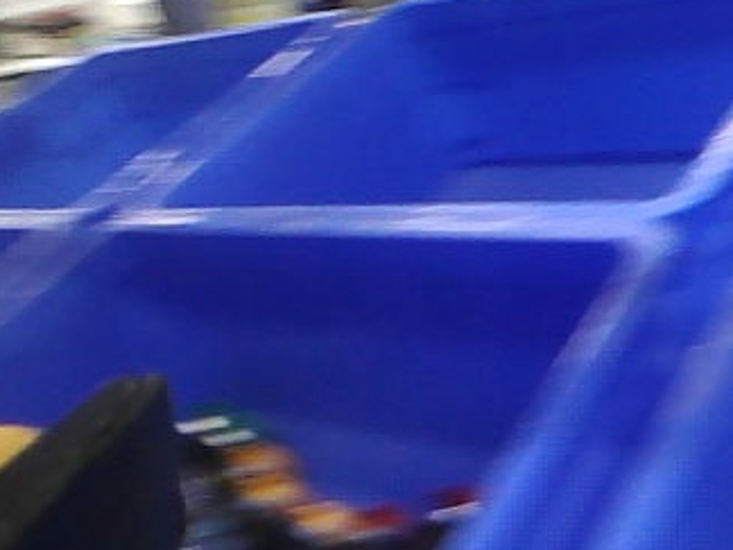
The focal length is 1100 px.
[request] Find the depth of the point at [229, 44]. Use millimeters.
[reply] 1012 mm.
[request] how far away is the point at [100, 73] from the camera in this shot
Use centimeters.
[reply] 120.0 cm.
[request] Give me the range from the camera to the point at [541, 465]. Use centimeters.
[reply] 37.5 cm.
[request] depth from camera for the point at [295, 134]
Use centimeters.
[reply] 80.9 cm.
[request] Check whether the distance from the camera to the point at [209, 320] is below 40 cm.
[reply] No.
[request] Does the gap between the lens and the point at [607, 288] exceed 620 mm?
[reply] No.
